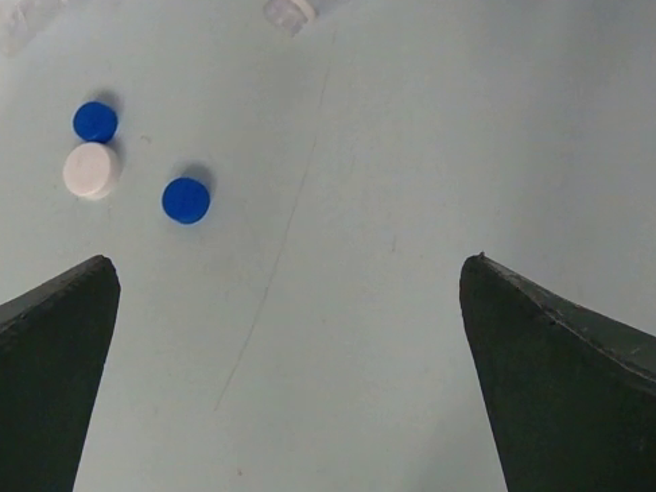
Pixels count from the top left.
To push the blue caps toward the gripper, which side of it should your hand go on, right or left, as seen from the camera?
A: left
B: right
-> A
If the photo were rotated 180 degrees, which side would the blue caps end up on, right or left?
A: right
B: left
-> A
